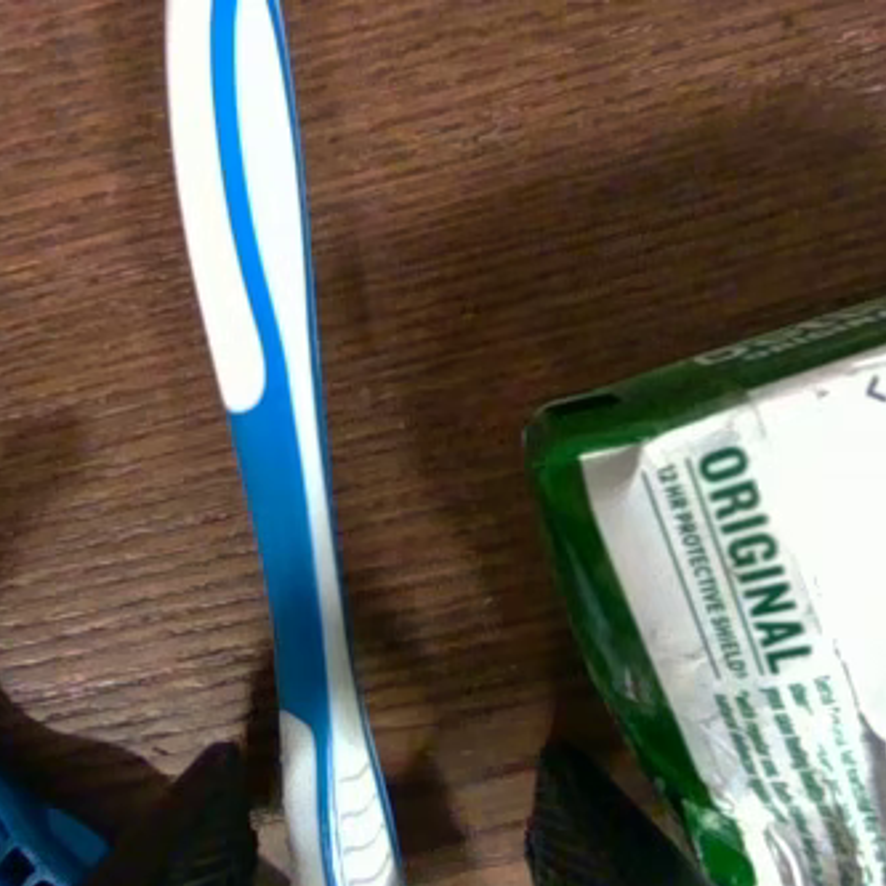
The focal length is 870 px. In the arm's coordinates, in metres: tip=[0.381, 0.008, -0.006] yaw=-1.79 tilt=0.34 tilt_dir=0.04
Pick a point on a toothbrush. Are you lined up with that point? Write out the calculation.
Toothbrush: at (328, 847)
Where the gripper would land: (393, 779)
Gap right in the image ≈ -0.006 m
Gap up in the image ≈ -0.004 m
Image right, in the arm's axes = (cos(yaw), sin(yaw)) = (cos(-1.79), sin(-1.79)) = (-0.217, -0.976)
Image up, in the arm's axes = (-sin(yaw), cos(yaw)) = (0.976, -0.217)
Move = gap right × image right + gap up × image up = -0.006 × (-0.217, -0.976) + (-0.004) × (0.976, -0.217) = (-0.003, 0.007) m
Target = tip + move = (0.381, 0.008) + (-0.003, 0.007) = (0.378, 0.015) m
Length of the move = √((-0.003)² + 0.007²) = 0.008 m
Lined up (within 0.02 m)? 0.008 < 0.02, so yes
